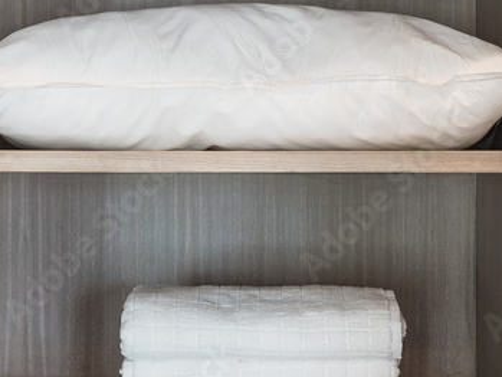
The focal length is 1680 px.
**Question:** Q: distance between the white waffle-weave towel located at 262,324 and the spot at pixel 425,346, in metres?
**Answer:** 0.34

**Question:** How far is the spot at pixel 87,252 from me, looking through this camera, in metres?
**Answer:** 2.10

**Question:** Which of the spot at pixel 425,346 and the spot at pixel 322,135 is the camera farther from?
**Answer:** spot at pixel 425,346

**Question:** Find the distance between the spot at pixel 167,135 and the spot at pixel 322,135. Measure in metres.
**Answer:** 0.16

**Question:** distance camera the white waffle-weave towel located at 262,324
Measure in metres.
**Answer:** 1.85

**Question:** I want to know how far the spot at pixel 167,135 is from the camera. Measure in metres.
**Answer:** 1.78

